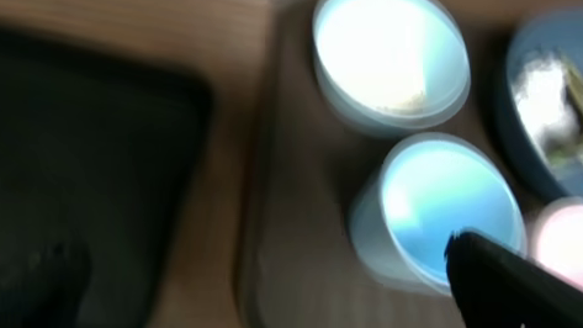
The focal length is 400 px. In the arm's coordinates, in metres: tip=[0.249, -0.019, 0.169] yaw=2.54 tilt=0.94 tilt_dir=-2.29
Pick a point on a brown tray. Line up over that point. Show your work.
Brown tray: at (307, 289)
Spot straight below the gripper: (221, 292)
Offset right in the picture ≈ 0.055 m
Offset up in the picture ≈ 0.003 m
Picture right, in the arm's axes = (cos(yaw), sin(yaw)) = (cos(2.54), sin(2.54)) = (-0.824, 0.566)
Picture up, in the arm's axes = (-sin(yaw), cos(yaw)) = (-0.566, -0.824)
Move = offset right × picture right + offset up × picture up = 0.055 × (-0.824, 0.566) + 0.003 × (-0.566, -0.824) = (-0.047, 0.029) m
Target = tip + move = (0.249, -0.019) + (-0.047, 0.029) = (0.202, 0.010) m
Length of the move = √((-0.047)² + 0.029²) = 0.055 m
Lined up to begin with (within 0.02 m)? 0.055 ≥ 0.02, so no
